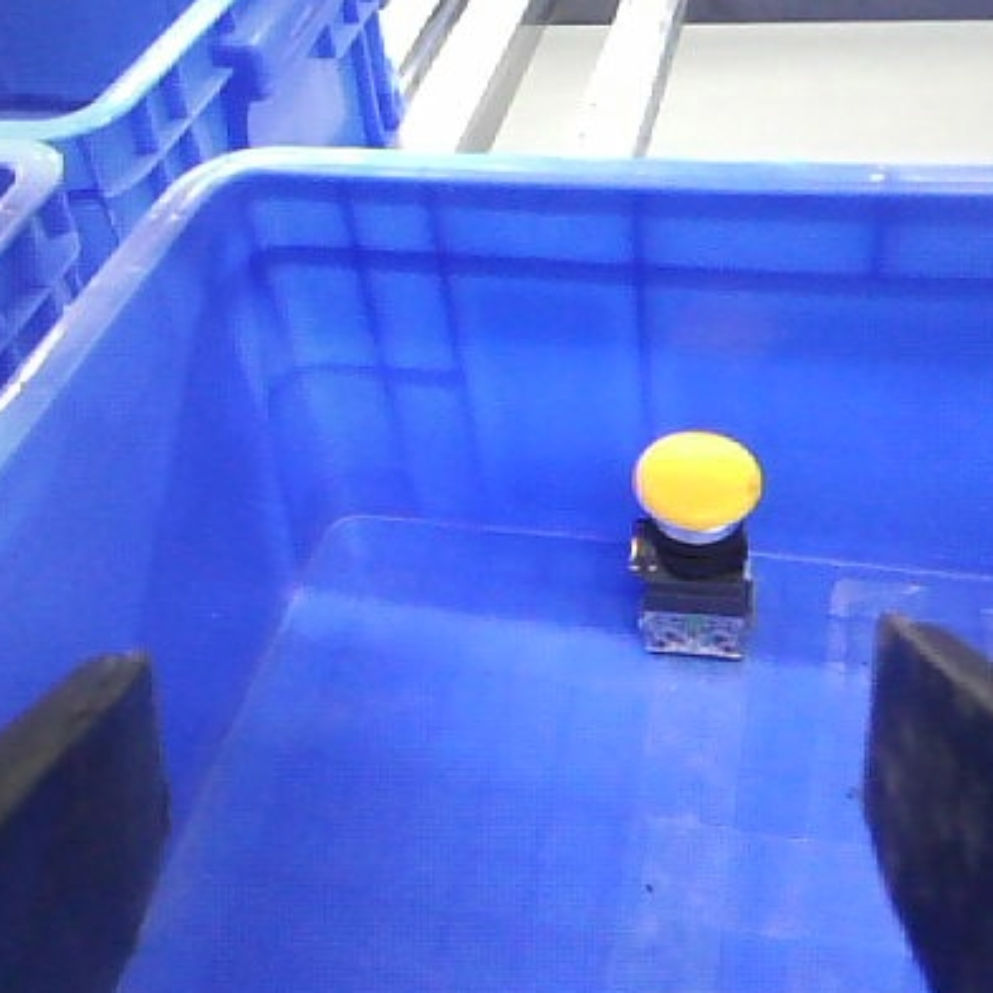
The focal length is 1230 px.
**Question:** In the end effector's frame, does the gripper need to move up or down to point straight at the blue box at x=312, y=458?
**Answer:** Down

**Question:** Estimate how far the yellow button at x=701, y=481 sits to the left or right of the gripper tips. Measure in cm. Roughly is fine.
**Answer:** 6 cm to the right

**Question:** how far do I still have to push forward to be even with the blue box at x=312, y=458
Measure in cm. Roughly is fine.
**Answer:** 31 cm

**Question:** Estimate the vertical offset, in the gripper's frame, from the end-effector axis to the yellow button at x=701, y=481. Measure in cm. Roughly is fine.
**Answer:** 8 cm down

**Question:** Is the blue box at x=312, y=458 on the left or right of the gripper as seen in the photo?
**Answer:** Left

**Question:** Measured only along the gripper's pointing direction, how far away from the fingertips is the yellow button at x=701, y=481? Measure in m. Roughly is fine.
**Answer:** 0.23 m

